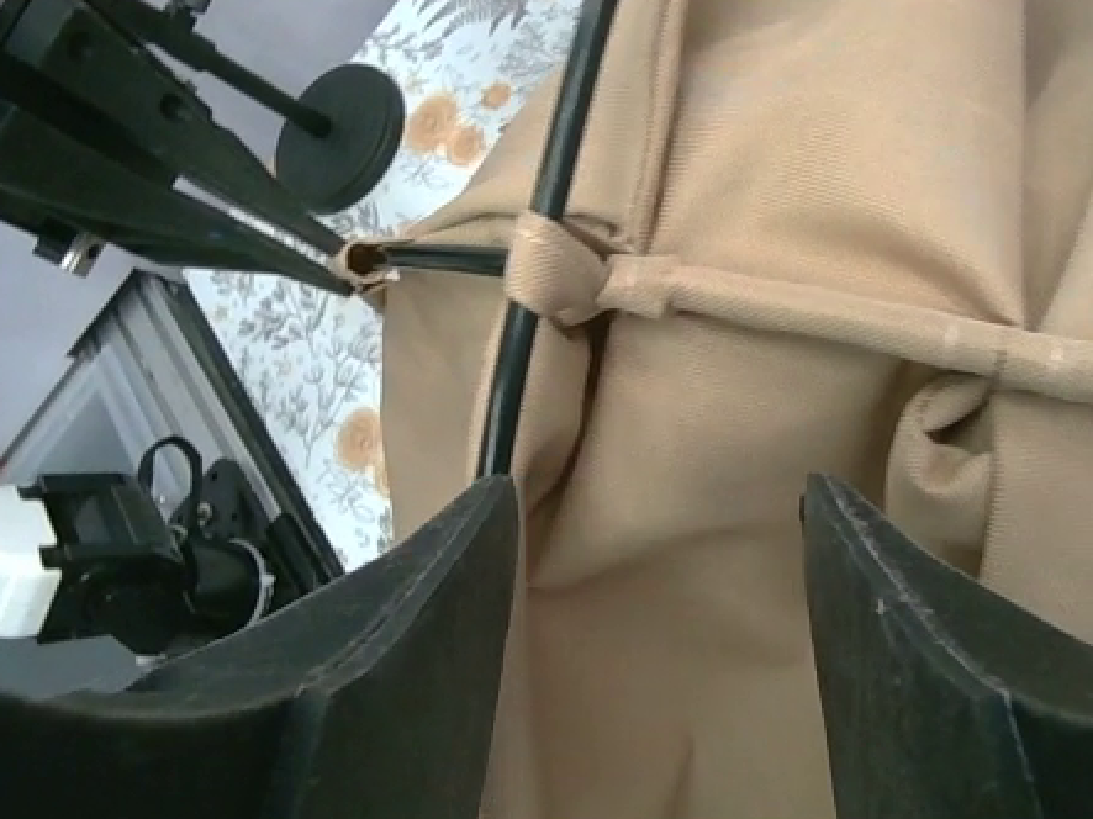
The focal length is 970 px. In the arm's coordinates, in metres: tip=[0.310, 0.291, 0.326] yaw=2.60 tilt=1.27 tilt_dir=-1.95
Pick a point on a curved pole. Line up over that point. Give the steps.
Curved pole: at (583, 94)
Spot straight below the gripper: (1009, 646)
Gap right in the image ≈ -0.011 m
Gap up in the image ≈ 0.073 m
Image right, in the arm's axes = (cos(yaw), sin(yaw)) = (cos(2.60), sin(2.60)) = (-0.857, 0.516)
Image up, in the arm's axes = (-sin(yaw), cos(yaw)) = (-0.516, -0.857)
Move = gap right · image right + gap up · image up = -0.011 · (-0.857, 0.516) + 0.073 · (-0.516, -0.857) = (-0.028, -0.068) m
Target = tip + move = (0.310, 0.291) + (-0.028, -0.068) = (0.282, 0.223) m
Length of the move = √((-0.028)² + (-0.068)²) = 0.074 m
Lined up before the move (within 0.02 m)? 0.074 ≥ 0.02, so no
